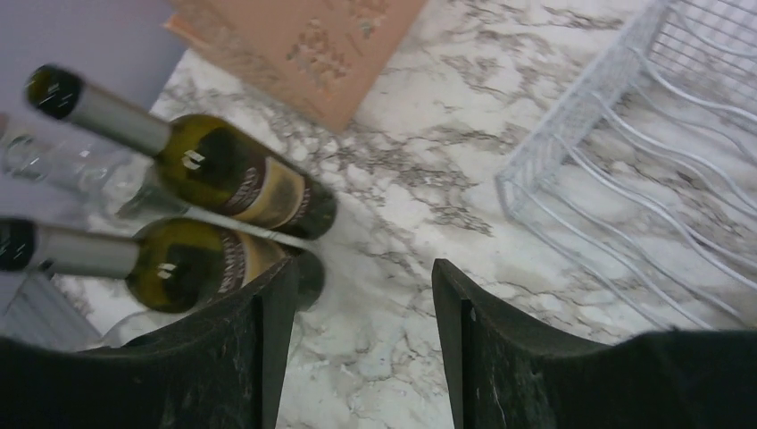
Q1. In image coordinates, is the marble located right or left of the bottle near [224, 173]?
A. left B. right
A1. B

Q2. with the bottle as reference, is the marble up or down in the image
A. down B. up
A2. B

Q3. If the robot picked up the bottle and set it down at the marble, would the object move farther from the camera or closer to the camera?
A. farther B. closer
A3. A

